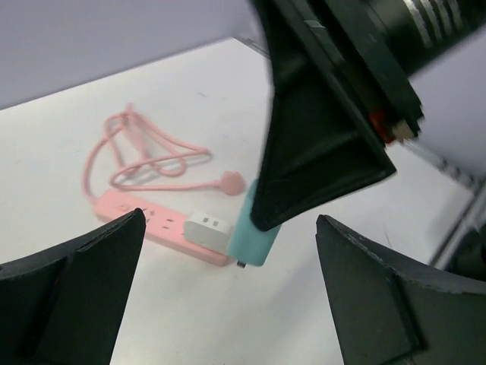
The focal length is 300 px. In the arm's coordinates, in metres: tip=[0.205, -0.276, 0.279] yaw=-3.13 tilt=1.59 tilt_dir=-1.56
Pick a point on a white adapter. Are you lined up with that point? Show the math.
White adapter: pixel (206, 229)
Spot straight below the gripper: (208, 345)
Error right in the picture ≈ -0.014 m
Error up in the picture ≈ 0.109 m
Picture right, in the arm's axes = (cos(yaw), sin(yaw)) = (cos(-3.13), sin(-3.13)) = (-1.000, -0.012)
Picture up, in the arm's axes = (-sin(yaw), cos(yaw)) = (0.012, -1.000)
Move = error right × picture right + error up × picture up = -0.014 × (-1.000, -0.012) + 0.109 × (0.012, -1.000) = (0.015, -0.109) m
Target = tip + move = (0.205, -0.276) + (0.015, -0.109) = (0.220, -0.385) m
Length of the move = √(0.015² + (-0.109)²) = 0.110 m
Lined up (within 0.02 m)? 0.110 ≥ 0.02, so no
